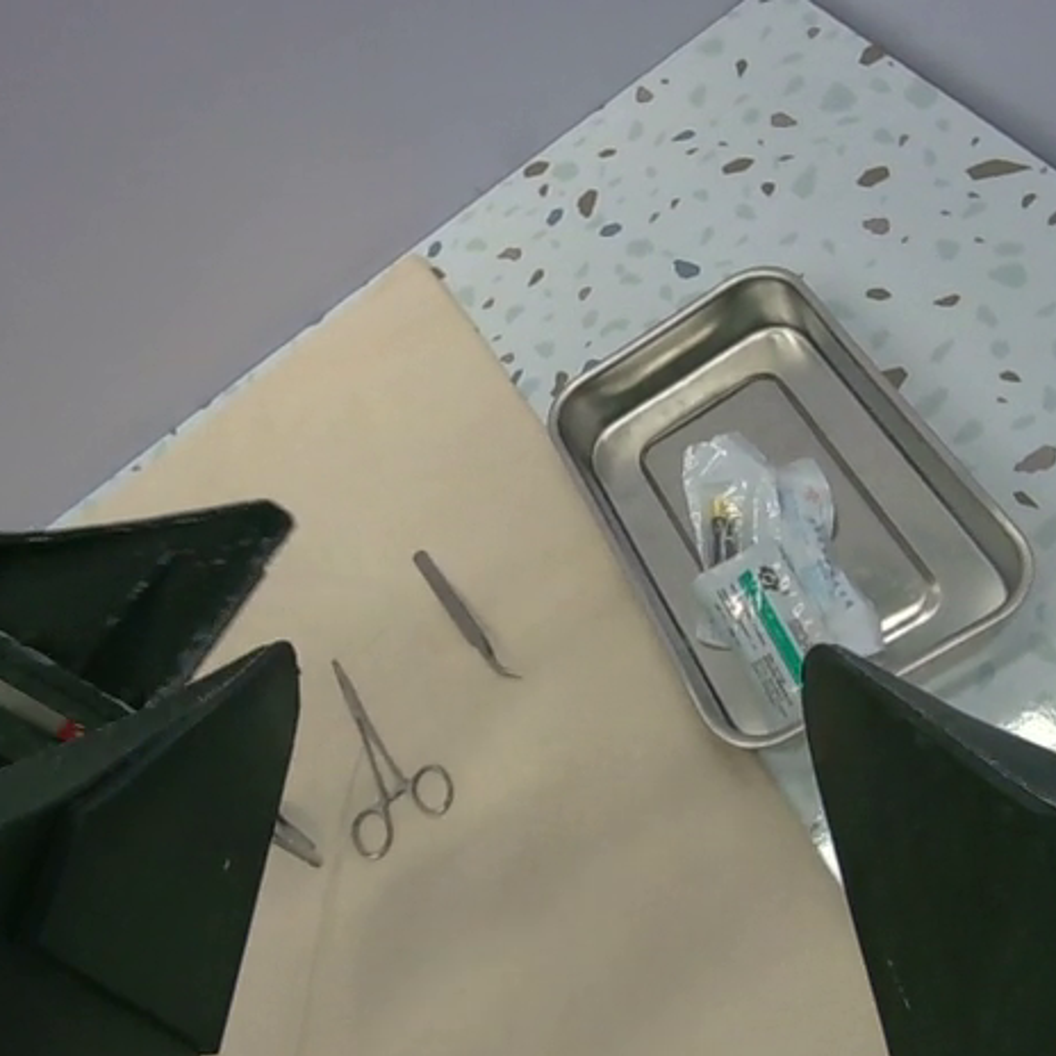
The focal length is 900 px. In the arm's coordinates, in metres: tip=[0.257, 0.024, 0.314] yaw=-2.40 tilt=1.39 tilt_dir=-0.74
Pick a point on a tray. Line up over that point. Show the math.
Tray: pixel (754, 363)
Spot straight below the gripper: (842, 901)
Error right in the image: about -0.005 m
Error up in the image: about 0.294 m
Image right, in the arm's axes = (cos(yaw), sin(yaw)) = (cos(-2.40), sin(-2.40)) = (-0.737, -0.675)
Image up, in the arm's axes = (-sin(yaw), cos(yaw)) = (0.675, -0.737)
Move = error right * image right + error up * image up = -0.005 * (-0.737, -0.675) + 0.294 * (0.675, -0.737) = (0.202, -0.213) m
Goal = tip + move = (0.257, 0.024) + (0.202, -0.213) = (0.459, -0.189) m
Distance to move = sqrt(0.202^2 + (-0.213)^2) = 0.294 m
Lined up to begin with (within 0.02 m)? 0.294 >= 0.02, so no
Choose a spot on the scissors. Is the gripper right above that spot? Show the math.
Scissors: pixel (431, 786)
Spot straight below the gripper: (842, 901)
Error right in the image: about -0.209 m
Error up in the image: about 0.071 m
Image right, in the arm's axes = (cos(yaw), sin(yaw)) = (cos(-2.40), sin(-2.40)) = (-0.737, -0.675)
Image up, in the arm's axes = (-sin(yaw), cos(yaw)) = (0.675, -0.737)
Move = error right * image right + error up * image up = -0.209 * (-0.737, -0.675) + 0.071 * (0.675, -0.737) = (0.202, 0.089) m
Goal = tip + move = (0.257, 0.024) + (0.202, 0.089) = (0.459, 0.113) m
Distance to move = sqrt(0.202^2 + 0.089^2) = 0.221 m
Lined up (within 0.02 m)? 0.221 >= 0.02, so no
